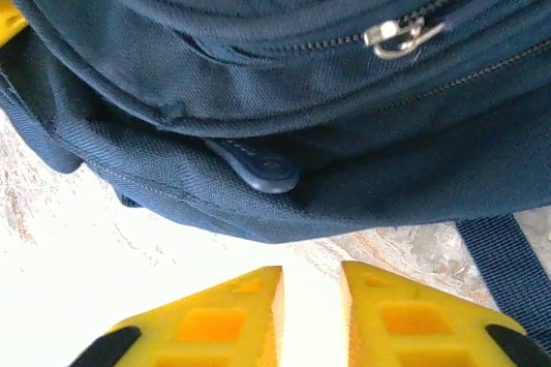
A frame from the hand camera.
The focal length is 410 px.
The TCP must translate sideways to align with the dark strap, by 85 millimetres to the right.
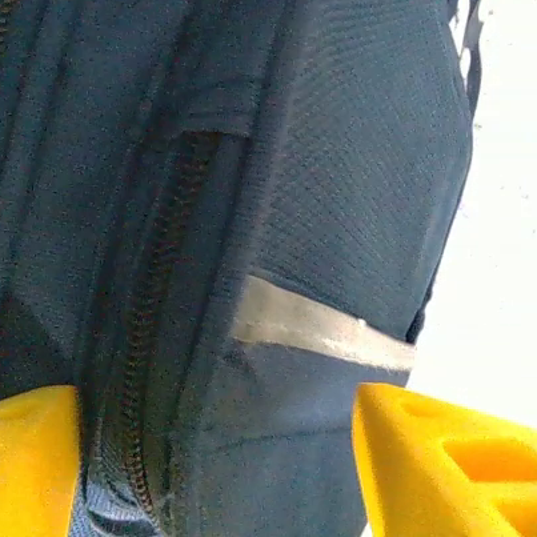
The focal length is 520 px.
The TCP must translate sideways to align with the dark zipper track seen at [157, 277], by 10 millimetres to the left.
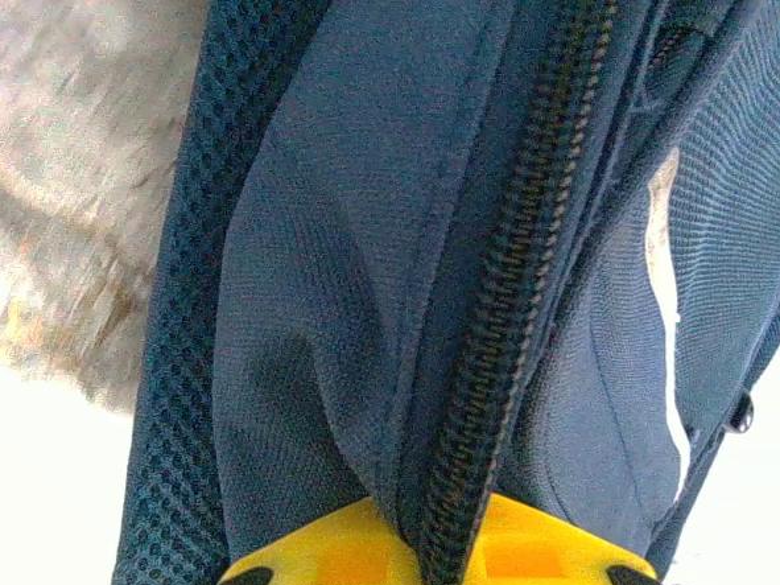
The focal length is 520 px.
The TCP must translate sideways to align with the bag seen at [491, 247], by 6 millimetres to the right.
